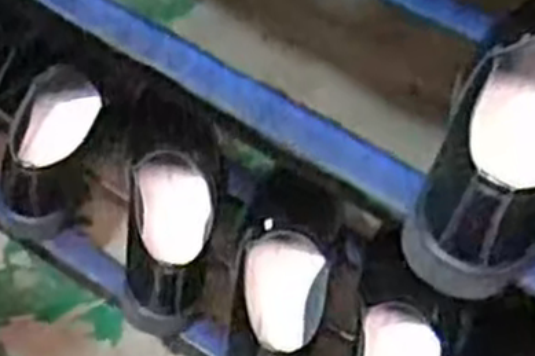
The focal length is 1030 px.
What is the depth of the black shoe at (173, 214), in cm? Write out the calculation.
Edges: (174, 102), (171, 337)
True size across the line of sight: about 21.6 cm
Size in the image = sqrt((174 - 171)^2 + (337 - 102)^2) = 235 px
Depth = focal length * true size / size in the image = 1030 * 21.6 / 235 = 94.7 cm
